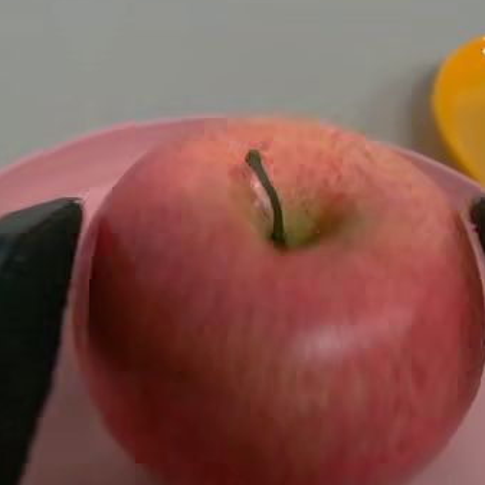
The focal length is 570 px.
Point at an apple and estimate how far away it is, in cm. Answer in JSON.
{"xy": [279, 328], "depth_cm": 7.3}
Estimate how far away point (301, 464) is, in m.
0.071
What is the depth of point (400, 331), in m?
0.076
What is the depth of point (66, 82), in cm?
26.5
